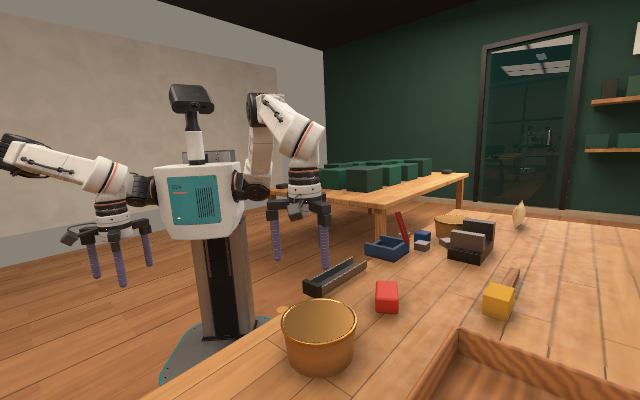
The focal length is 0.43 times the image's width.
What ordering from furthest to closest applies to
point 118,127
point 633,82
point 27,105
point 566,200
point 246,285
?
point 118,127 → point 27,105 → point 566,200 → point 633,82 → point 246,285

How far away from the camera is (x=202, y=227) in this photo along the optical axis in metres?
1.142

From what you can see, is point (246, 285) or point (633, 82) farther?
point (633, 82)

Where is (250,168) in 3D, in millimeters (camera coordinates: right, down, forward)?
(-259, -117, 1061)

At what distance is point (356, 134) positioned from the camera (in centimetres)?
650.9

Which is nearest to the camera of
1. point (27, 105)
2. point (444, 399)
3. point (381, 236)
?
point (444, 399)

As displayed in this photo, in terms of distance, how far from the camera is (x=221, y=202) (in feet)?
3.735

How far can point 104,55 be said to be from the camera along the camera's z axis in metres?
5.185

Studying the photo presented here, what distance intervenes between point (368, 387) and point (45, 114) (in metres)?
6.448

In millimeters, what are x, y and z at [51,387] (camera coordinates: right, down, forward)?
(-1444, 1009, 1531)

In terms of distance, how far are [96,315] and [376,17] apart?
5.679 metres

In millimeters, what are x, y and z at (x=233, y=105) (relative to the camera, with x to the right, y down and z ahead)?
(-2180, -2382, 7176)

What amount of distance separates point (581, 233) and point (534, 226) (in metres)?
0.185

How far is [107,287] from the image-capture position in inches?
103.97

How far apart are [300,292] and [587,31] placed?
5.006 m

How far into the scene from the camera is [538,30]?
13.525 ft

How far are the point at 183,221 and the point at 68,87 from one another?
5667 millimetres

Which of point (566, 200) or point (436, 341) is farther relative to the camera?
point (566, 200)

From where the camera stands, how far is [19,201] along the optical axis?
4571 millimetres

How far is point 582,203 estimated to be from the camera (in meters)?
4.131

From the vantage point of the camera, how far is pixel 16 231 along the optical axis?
457.9 cm

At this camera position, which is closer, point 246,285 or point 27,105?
point 246,285

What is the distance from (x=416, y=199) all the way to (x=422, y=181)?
256.4cm
